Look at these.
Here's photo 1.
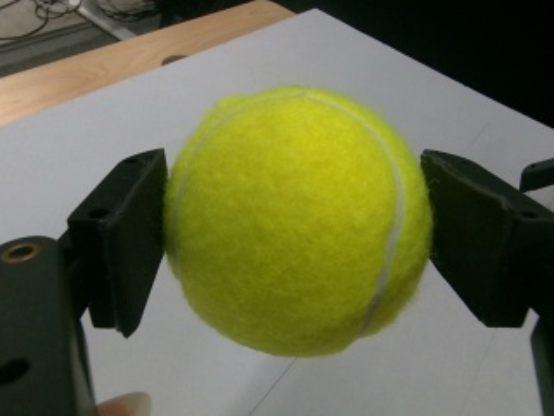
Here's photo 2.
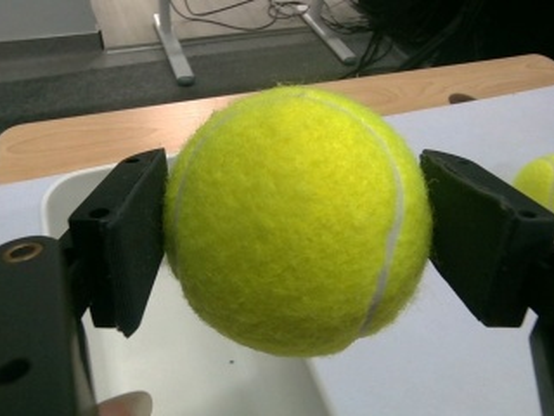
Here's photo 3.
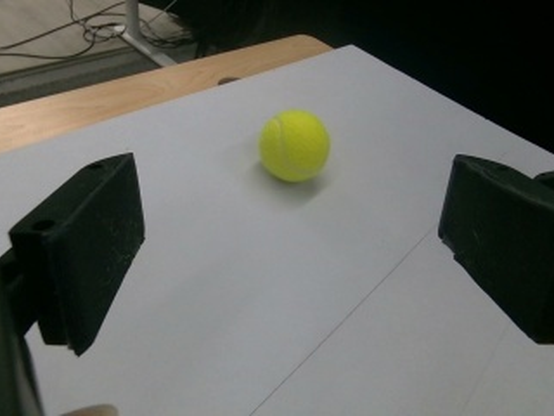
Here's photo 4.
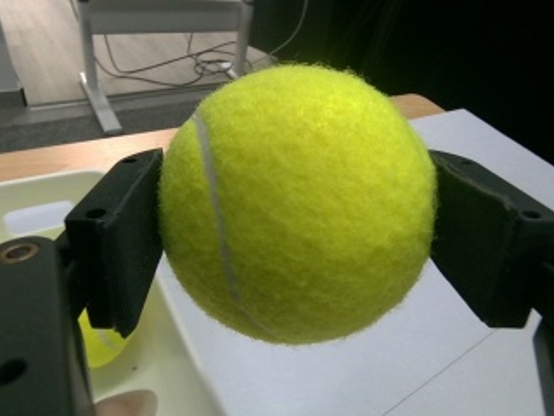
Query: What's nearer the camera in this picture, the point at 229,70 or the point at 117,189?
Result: The point at 117,189.
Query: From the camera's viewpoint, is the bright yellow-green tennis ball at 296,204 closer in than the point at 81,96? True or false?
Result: True.
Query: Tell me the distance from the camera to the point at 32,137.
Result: 1429 millimeters.
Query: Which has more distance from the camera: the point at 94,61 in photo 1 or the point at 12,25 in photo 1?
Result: The point at 12,25 in photo 1.
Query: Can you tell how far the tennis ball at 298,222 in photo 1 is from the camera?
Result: 62 millimeters.
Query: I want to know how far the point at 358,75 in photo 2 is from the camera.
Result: 1775 millimeters.
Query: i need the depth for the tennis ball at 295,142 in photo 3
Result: 326 millimeters.
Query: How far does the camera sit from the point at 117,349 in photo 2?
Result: 237 millimeters.
